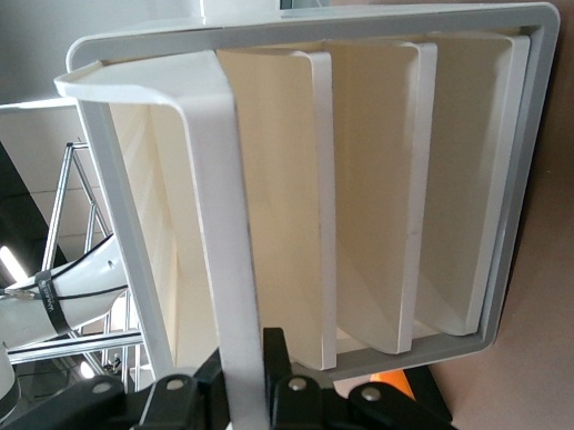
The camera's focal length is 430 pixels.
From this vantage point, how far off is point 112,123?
24.3cm.

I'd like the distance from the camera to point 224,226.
11.3cm.

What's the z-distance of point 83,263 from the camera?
54.9cm.

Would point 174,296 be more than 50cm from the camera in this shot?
No.

